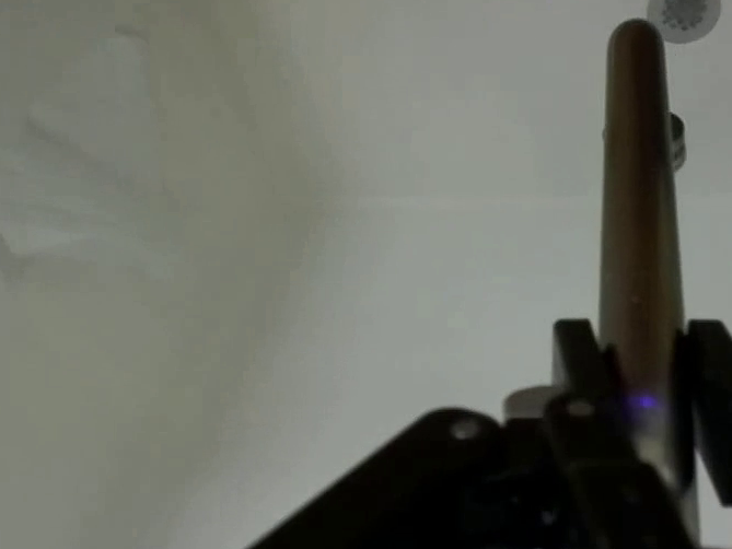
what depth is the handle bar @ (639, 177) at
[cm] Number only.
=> 19.1
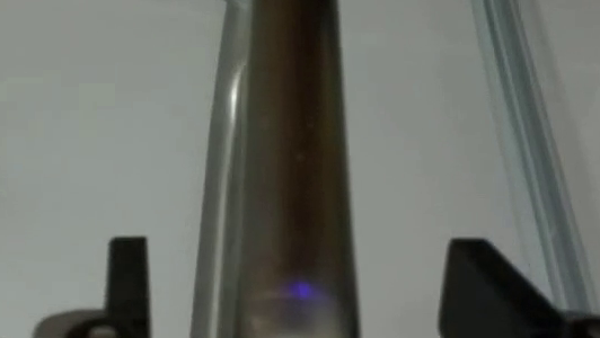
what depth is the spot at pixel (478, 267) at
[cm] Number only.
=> 15.9
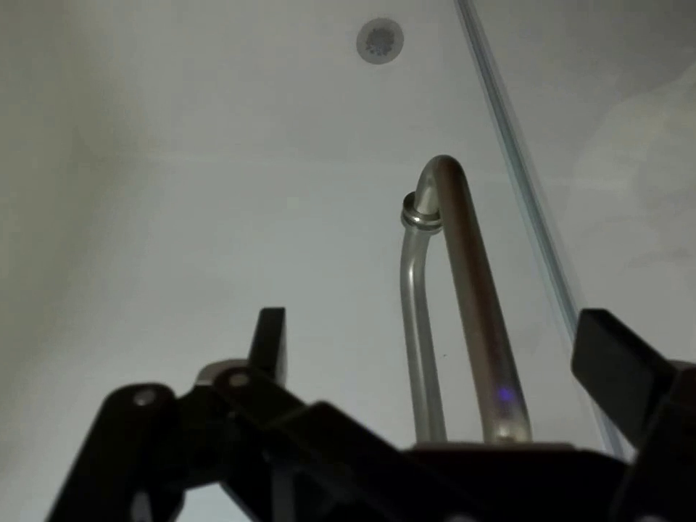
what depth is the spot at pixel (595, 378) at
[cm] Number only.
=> 15.1
